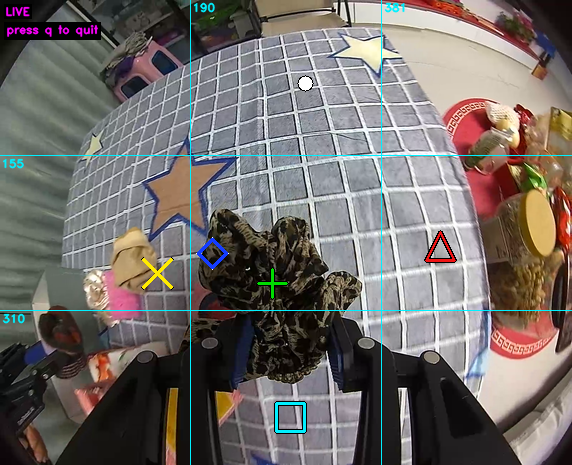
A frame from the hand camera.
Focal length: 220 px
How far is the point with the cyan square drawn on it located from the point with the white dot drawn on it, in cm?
41.2
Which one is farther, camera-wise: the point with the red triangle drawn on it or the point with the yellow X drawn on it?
point with the yellow X drawn on it
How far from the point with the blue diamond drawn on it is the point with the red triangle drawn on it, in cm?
20.8
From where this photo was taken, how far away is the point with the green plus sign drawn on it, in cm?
9.5
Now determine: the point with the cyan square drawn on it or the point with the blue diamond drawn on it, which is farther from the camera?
point with the cyan square drawn on it
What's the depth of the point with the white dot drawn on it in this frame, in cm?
24.0
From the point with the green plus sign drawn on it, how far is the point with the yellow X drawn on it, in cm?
22.0
